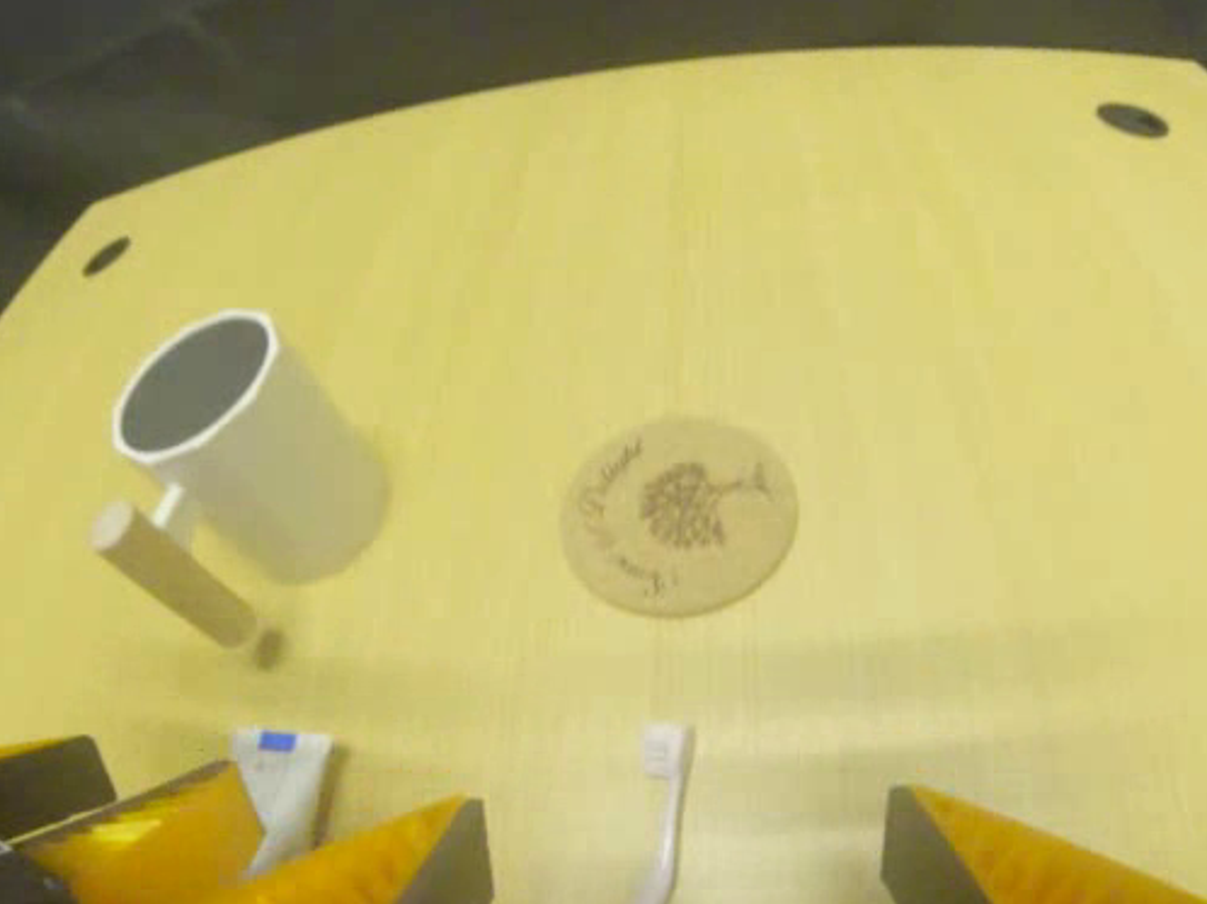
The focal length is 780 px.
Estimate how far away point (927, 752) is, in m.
0.237
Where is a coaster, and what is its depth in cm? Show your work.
Pixel: (677, 524)
Edges: (561, 517), (796, 517)
Span in pixels = 796 - 561 = 235 px
True span ~ 9.5 cm
Depth = focal length * true span / span in pixels = 780 * 9.5 / 235 = 31.5 cm
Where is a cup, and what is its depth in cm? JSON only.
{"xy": [236, 435], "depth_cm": 24.0}
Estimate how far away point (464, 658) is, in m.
0.284
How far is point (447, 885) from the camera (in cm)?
11.6
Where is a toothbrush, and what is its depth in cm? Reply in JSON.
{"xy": [667, 742], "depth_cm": 24.9}
